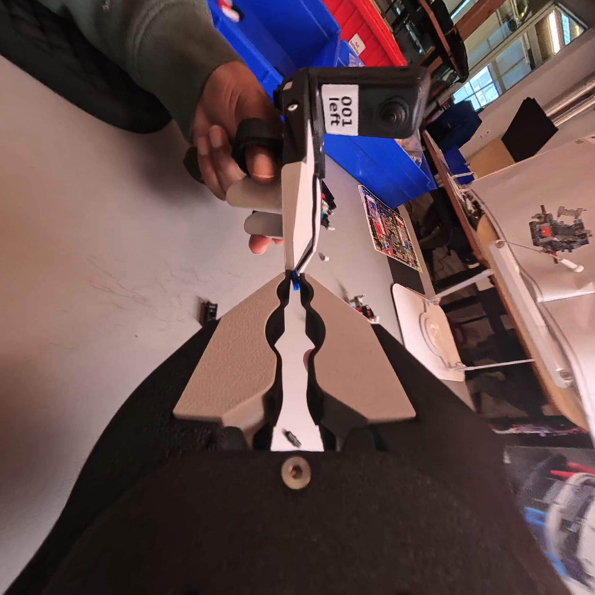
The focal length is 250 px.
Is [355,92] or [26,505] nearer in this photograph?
[26,505]

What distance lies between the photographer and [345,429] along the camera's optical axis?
70 millimetres

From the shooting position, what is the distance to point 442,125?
11.193 ft

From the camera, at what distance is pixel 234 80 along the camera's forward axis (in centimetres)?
18.4

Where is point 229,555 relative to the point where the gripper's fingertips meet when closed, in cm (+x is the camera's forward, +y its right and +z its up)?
(-11.3, -1.1, -5.5)

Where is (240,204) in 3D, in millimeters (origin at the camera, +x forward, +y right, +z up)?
(167, -38, 62)

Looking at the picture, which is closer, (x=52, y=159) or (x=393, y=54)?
(x=52, y=159)

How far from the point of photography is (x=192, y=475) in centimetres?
4.9

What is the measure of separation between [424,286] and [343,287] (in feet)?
1.031

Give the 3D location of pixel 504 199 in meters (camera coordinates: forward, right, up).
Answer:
(0.402, 0.333, 0.158)

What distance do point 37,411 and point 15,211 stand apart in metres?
0.120

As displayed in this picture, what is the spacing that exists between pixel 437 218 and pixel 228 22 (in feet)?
7.519

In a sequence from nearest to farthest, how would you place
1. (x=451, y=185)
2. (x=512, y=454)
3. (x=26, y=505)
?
(x=26, y=505) → (x=512, y=454) → (x=451, y=185)

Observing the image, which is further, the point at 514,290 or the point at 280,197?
the point at 514,290

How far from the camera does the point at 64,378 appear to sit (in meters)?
0.141

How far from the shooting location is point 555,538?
332 millimetres

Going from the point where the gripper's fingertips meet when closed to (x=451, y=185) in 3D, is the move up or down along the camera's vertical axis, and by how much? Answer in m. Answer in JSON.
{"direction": "up", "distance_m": 0.772}

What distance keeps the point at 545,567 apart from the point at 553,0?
676.4 cm

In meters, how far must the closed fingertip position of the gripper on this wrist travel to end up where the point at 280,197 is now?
0.050

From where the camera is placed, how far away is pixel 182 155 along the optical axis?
255 millimetres

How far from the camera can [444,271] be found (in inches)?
105.92

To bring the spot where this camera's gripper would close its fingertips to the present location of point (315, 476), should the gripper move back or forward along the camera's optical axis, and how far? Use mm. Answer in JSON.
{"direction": "back", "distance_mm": 103}

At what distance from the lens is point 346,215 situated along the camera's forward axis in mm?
446

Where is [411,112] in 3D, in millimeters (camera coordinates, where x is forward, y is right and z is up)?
(191, 88, 141)

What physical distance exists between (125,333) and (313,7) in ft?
2.203

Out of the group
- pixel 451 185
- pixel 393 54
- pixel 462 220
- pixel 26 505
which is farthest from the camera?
pixel 451 185

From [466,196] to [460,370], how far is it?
202.1 centimetres
